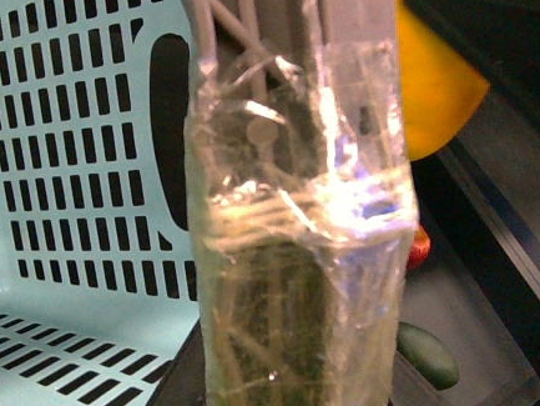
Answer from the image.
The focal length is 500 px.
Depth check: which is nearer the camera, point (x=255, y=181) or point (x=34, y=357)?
Point (x=255, y=181)
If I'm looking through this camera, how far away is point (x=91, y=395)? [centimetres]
Approximately 23.4 centimeters
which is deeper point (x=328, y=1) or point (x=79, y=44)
Point (x=79, y=44)
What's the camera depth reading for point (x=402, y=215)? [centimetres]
Approximately 7.0 centimeters
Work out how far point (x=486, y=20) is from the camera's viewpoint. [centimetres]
Approximately 16.2 centimeters
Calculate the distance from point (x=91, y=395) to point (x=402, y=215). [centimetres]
Approximately 21.5 centimeters
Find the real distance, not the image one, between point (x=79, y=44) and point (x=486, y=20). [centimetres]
Approximately 21.6 centimeters
